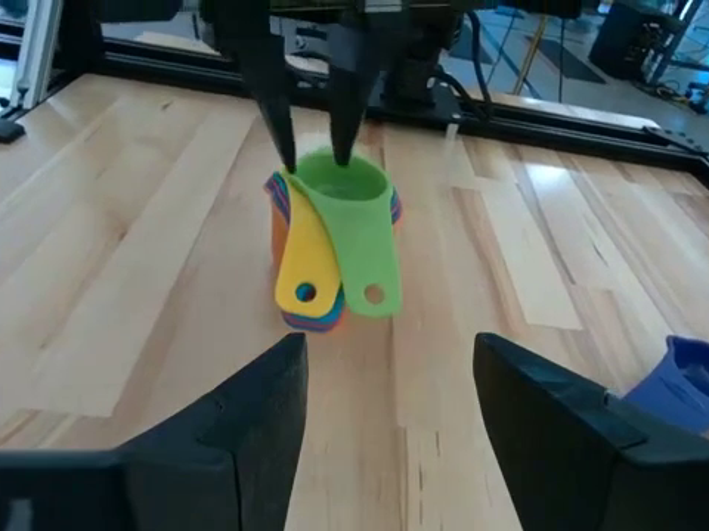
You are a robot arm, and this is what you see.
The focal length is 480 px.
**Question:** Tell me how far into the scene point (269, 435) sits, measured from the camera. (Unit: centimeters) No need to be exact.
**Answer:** 7 cm

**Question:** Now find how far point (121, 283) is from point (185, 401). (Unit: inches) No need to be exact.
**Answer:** 4 in

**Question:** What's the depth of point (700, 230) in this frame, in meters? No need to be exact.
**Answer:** 0.48 m

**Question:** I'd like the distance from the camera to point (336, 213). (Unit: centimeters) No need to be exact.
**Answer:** 27 cm

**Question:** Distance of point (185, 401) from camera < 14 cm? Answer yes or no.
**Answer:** no

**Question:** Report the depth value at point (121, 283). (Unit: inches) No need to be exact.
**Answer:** 12 in

